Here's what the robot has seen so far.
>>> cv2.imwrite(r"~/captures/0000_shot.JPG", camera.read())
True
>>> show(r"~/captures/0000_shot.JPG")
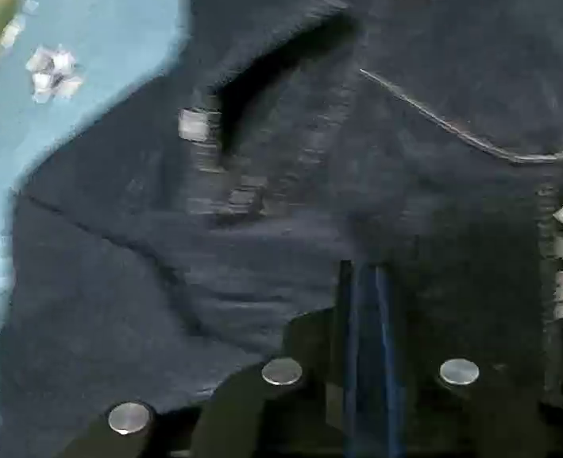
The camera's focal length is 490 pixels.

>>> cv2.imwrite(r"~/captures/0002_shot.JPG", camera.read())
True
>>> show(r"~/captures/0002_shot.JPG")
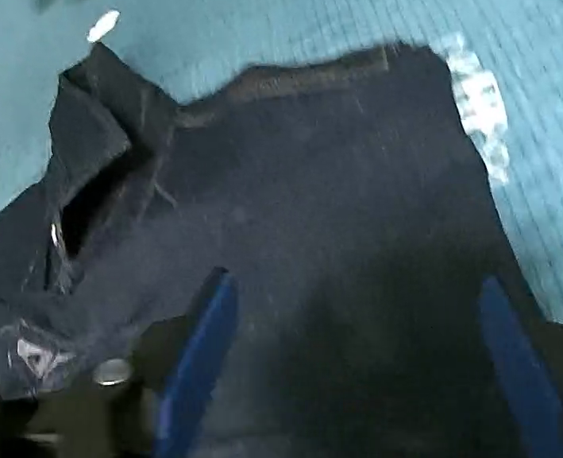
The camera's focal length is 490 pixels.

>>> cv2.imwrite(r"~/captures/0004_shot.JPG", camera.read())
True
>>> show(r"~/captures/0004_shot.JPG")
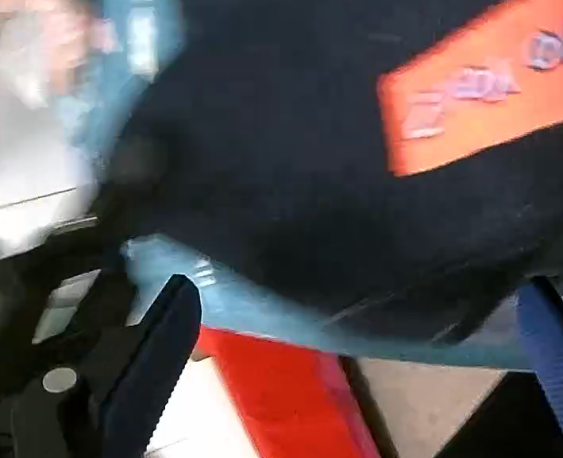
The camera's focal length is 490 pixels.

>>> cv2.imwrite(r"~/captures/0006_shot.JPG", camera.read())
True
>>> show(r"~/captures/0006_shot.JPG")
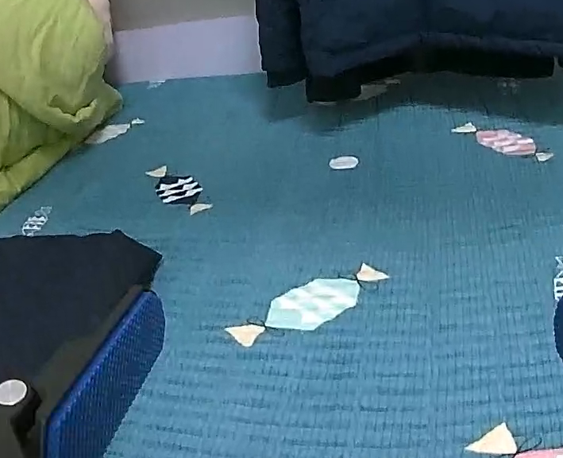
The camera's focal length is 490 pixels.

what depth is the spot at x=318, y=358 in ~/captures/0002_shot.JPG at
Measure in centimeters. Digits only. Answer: 21.1
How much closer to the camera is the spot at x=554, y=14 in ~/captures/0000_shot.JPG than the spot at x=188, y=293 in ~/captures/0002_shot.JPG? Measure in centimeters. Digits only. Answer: 11.0
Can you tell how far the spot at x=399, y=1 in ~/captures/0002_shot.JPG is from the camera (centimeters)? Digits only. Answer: 28.2
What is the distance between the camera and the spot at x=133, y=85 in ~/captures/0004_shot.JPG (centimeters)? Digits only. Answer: 64.1
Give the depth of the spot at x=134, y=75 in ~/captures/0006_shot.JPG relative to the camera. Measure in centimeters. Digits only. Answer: 115.8
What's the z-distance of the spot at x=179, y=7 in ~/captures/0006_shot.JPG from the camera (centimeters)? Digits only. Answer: 103.2
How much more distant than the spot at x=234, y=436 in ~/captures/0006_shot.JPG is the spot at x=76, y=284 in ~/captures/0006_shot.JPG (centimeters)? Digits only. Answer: 13.3
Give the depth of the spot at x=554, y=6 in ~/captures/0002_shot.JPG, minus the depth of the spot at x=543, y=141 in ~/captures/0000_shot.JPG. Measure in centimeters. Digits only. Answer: 7.6
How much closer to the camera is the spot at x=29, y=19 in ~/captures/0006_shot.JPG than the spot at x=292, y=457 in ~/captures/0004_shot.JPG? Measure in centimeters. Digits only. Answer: 55.7
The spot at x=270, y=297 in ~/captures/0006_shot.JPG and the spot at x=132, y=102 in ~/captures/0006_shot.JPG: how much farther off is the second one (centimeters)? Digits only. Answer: 52.5
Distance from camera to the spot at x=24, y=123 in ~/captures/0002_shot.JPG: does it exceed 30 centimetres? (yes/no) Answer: Yes
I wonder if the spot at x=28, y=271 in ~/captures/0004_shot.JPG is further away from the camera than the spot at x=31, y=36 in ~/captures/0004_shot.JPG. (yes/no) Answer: No
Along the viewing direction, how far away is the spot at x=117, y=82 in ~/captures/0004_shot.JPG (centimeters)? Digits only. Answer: 73.8
